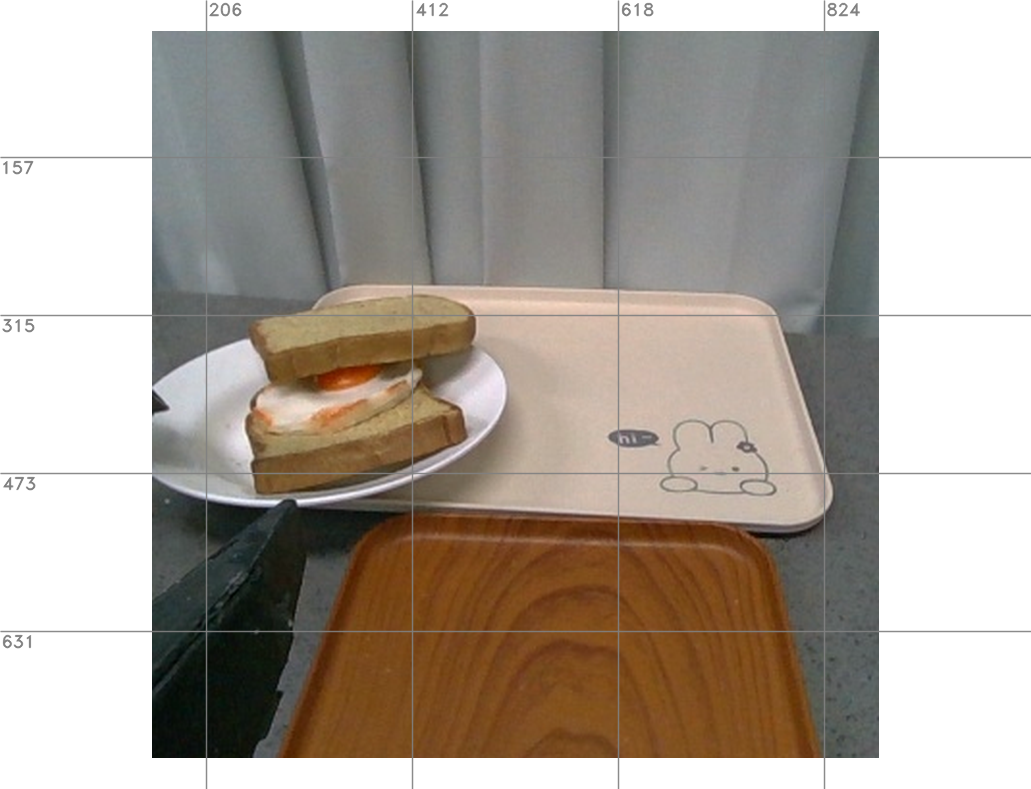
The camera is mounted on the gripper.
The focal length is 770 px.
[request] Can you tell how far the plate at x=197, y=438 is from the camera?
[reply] 48.0 cm
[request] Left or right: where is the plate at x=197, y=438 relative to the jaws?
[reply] Left
